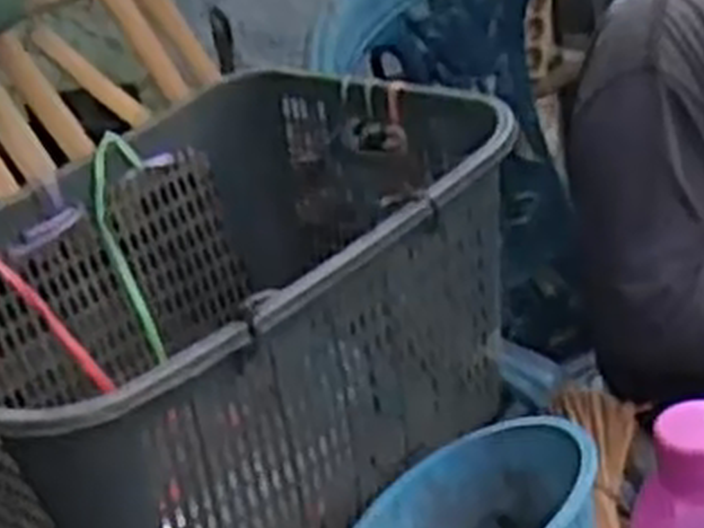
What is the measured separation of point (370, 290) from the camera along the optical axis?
981mm

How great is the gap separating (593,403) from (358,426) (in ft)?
0.714

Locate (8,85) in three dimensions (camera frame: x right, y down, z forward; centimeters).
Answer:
(-35.4, -18.3, 128.6)

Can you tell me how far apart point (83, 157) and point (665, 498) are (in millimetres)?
741

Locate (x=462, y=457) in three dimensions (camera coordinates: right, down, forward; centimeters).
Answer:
(9.3, 16.4, 105.8)

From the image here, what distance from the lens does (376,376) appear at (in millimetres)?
1033

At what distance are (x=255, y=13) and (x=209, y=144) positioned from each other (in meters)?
0.390

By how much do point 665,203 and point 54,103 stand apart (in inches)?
24.59

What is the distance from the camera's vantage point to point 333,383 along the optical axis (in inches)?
38.94

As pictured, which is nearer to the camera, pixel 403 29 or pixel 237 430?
pixel 237 430

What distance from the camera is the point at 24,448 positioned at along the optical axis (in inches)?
33.00

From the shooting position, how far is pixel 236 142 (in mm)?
1329

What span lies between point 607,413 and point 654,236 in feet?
0.532

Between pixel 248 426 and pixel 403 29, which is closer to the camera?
pixel 248 426

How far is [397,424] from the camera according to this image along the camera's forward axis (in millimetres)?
1089

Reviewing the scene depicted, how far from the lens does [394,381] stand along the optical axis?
3.475 feet

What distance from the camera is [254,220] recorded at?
135.5 cm

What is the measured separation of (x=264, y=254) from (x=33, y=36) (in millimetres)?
337

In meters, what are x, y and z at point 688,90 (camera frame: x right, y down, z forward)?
(0.291, -0.149, 1.097)

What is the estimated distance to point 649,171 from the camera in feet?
3.593
